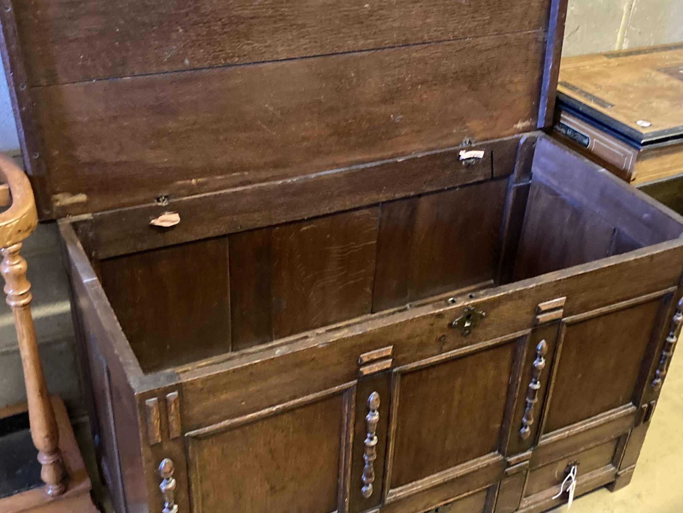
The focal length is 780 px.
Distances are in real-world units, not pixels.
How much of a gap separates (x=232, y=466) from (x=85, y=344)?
1.39 ft

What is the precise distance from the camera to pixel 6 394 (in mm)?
1765

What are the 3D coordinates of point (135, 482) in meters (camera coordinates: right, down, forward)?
(-0.32, 0.35, 1.22)

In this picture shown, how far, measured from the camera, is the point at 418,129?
1647mm

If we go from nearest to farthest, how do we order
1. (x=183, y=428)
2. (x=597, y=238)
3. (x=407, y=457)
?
(x=183, y=428) < (x=407, y=457) < (x=597, y=238)

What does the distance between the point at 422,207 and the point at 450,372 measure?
562 millimetres

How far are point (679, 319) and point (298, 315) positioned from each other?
0.81 m

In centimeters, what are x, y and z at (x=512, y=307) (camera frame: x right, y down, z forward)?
(28, 8, 127)

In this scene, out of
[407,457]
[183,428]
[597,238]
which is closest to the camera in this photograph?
[183,428]

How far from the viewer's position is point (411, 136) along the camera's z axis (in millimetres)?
1649

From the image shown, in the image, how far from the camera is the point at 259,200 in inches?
60.8

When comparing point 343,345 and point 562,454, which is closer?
point 343,345

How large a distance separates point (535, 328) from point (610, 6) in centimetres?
113

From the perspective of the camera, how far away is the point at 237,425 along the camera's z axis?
112cm

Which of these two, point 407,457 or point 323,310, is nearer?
point 407,457

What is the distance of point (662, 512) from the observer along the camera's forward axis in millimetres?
1691

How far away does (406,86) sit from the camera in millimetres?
1583

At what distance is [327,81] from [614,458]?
1.02 meters

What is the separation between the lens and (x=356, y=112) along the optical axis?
156cm

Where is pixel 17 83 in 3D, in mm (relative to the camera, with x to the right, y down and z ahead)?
(-509, -273, 1228)

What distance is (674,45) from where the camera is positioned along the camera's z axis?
85.6 inches

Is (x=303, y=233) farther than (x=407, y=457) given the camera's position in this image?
Yes

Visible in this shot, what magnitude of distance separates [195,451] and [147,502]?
10 cm
